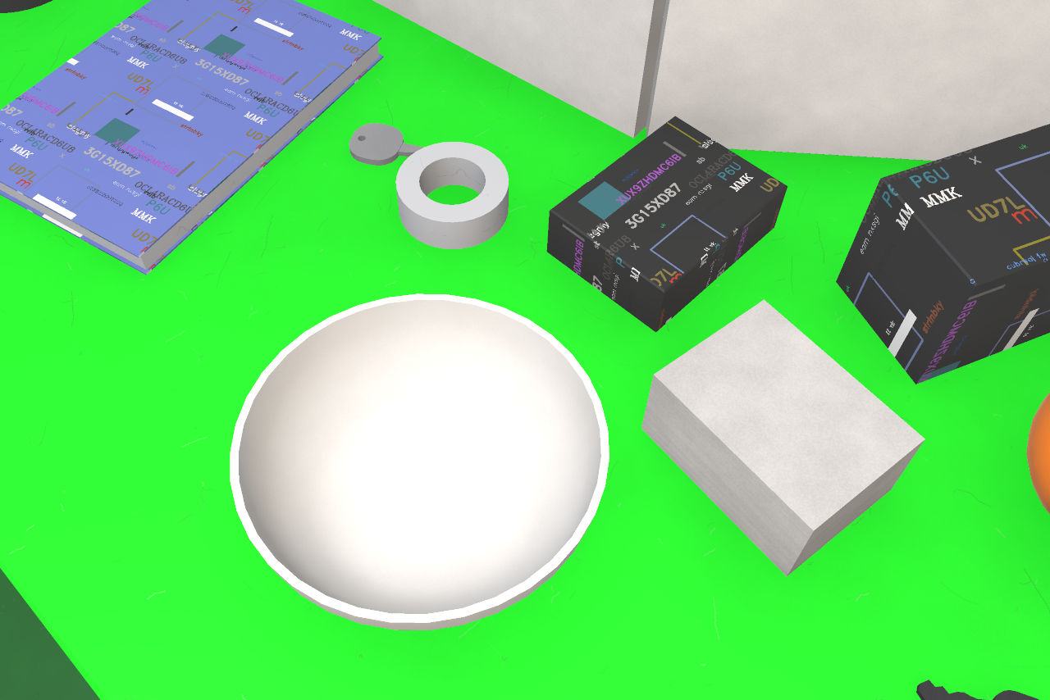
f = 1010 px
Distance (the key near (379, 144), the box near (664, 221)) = 16.0 centimeters
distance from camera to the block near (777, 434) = 38.3 centimeters
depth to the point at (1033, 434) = 39.3 centimeters
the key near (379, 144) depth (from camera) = 52.3 centimeters
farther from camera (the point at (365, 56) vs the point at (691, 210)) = The point at (365, 56)
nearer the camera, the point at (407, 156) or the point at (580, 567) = The point at (580, 567)
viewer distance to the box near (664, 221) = 46.0 centimeters
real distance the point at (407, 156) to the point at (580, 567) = 24.0 centimeters
